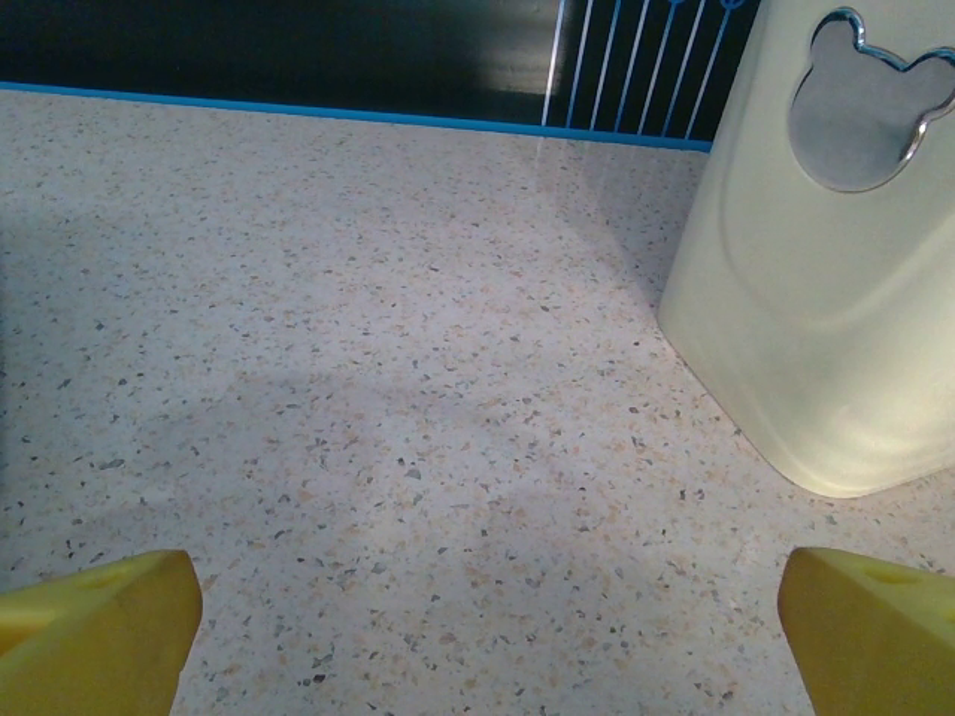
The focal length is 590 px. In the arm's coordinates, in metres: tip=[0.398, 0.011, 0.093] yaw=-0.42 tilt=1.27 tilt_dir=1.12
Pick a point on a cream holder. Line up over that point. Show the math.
Cream holder: pixel (828, 299)
Spot straight below the gripper: below the picture
Error right in the picture ~ 0.106 m
Error up in the picture ~ 0.099 m
Picture right, in the arm's axes = (cos(yaw), sin(yaw)) = (cos(-0.42), sin(-0.42)) = (0.913, -0.408)
Picture up, in the arm's axes = (-sin(yaw), cos(yaw)) = (0.408, 0.913)
Move = error right * picture right + error up * picture up = 0.106 * (0.913, -0.408) + 0.099 * (0.408, 0.913) = (0.137, 0.047) m
Target = tip + move = (0.398, 0.011) + (0.137, 0.047) = (0.535, 0.058) m
Length of the move = sqrt(0.137**2 + 0.047**2) = 0.145 m
Already lined up (within 0.02 m)? 0.145 >= 0.02, so no
